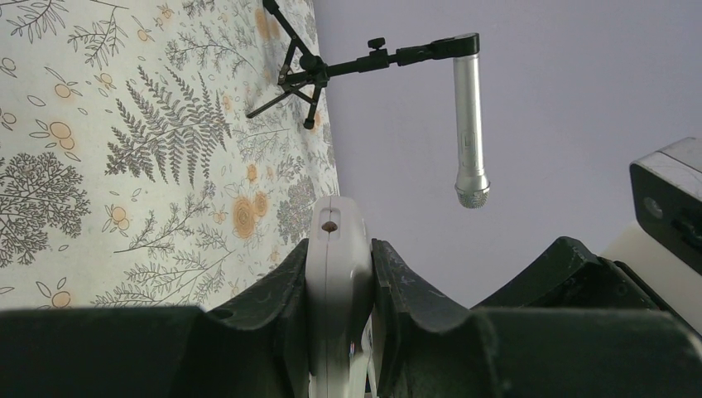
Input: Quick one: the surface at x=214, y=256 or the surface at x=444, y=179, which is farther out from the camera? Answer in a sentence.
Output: The surface at x=444, y=179 is further away.
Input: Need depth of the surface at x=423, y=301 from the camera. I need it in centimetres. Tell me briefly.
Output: Depth: 8.3 centimetres.
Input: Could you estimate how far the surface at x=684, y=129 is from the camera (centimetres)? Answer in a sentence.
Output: The depth is 60.0 centimetres.
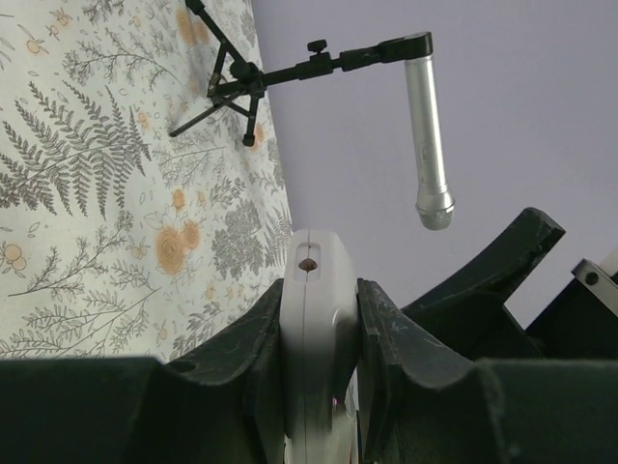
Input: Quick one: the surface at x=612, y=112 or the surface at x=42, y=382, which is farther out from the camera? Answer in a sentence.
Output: The surface at x=612, y=112 is further away.
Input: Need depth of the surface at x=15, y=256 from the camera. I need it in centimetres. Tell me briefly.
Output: Depth: 25.5 centimetres.
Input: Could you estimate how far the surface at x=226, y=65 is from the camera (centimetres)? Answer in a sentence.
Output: The depth is 56.4 centimetres.
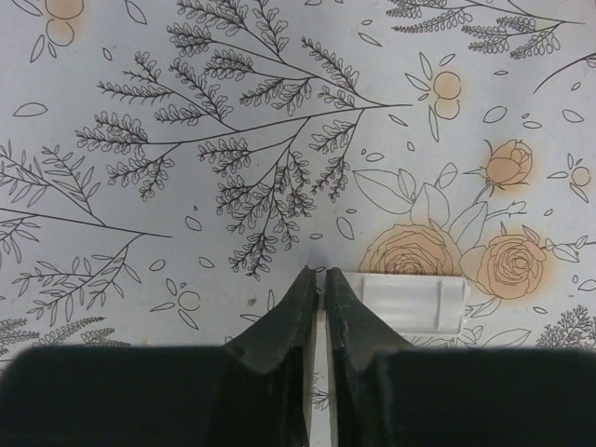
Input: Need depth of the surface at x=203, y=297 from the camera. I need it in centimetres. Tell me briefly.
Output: Depth: 15.4 centimetres.
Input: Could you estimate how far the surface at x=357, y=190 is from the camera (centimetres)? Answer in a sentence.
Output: The depth is 15.0 centimetres.
